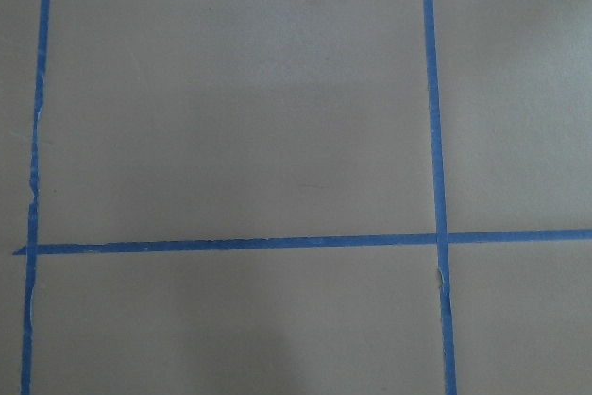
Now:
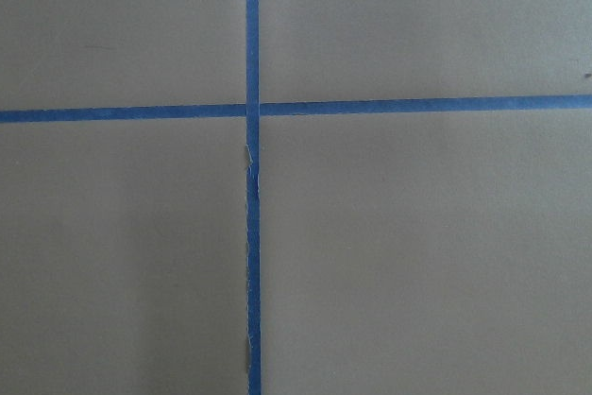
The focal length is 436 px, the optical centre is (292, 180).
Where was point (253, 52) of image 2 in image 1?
[440, 190]
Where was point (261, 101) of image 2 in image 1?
[449, 231]
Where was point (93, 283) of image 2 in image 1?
[312, 388]
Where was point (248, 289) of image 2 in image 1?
[446, 391]
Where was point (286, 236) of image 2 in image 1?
[476, 345]
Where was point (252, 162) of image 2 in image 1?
[444, 282]
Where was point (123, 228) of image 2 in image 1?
[336, 339]
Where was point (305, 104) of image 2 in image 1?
[486, 233]
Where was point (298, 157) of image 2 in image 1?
[483, 278]
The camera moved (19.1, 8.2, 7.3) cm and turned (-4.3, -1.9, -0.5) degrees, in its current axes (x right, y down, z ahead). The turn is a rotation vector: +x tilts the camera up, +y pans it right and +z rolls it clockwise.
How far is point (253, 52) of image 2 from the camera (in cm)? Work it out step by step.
Same point in image 1: (440, 190)
Lens distortion: small
Without the rotation = (440, 190) rotated by (4.3, 1.9, 0.5) degrees = (457, 159)
Shift in x = 457 − 253 = 204 px
Pixels from centre = 457 − 292 = 165 px
Depth = (focal length × move right − pixels from centre × move ahead) / shift = (436 × 19.1 − 165 × 7.3) / 204 = (8327.6 − 1204.5) / 204 = 7123.1 / 204 = 34.9 cm
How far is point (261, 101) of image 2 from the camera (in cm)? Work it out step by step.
Same point in image 1: (449, 231)
Lens distortion: small
Without the rotation = (449, 231) rotated by (4.3, 1.9, 0.5) degrees = (464, 200)
Shift in x = 464 − 261 = 203 px
Pixels from centre = 464 − 292 = 172 px
Depth = (focal length × move right − pixels from centre × move ahead) / shift = (436 × 19.1 − 172 × 7.3) / 203 = (8327.6 − 1255.6) / 203 = 7072 / 203 = 34.8 cm
